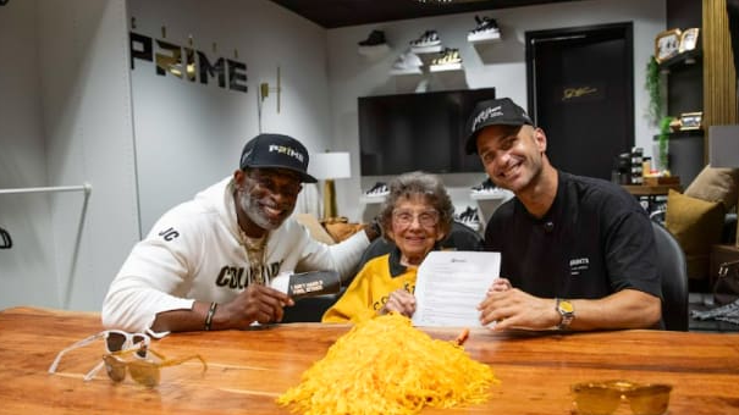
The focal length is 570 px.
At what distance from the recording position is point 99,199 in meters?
3.34

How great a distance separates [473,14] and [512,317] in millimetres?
6101

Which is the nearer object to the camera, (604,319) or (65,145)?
(604,319)

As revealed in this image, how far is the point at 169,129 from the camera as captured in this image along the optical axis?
445 cm

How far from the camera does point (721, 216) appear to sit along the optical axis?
401 cm

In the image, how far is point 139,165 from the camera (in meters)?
4.12

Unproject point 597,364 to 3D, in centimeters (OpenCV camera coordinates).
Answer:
(47, 32, 117)

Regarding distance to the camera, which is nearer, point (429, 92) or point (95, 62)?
point (95, 62)

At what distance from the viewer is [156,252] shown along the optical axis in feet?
5.96

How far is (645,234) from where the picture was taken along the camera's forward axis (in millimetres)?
1672

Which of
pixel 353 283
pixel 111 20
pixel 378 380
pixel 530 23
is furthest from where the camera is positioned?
pixel 530 23

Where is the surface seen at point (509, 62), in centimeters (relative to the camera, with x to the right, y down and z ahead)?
(168, -173, 678)

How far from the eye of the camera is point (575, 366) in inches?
45.6

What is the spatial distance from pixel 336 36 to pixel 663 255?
6.28m

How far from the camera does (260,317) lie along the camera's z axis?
1602mm

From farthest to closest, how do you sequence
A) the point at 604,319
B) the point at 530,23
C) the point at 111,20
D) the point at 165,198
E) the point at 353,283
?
the point at 530,23
the point at 165,198
the point at 111,20
the point at 353,283
the point at 604,319

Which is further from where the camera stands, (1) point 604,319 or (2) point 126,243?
(2) point 126,243

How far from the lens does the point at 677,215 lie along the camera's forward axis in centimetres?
419

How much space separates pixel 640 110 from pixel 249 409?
640 centimetres

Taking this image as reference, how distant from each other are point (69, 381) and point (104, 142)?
2351 millimetres

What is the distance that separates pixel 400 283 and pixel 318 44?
18.9 ft

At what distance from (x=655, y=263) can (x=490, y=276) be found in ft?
1.63

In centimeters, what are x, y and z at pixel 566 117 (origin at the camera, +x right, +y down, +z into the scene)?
(237, -108, 684)
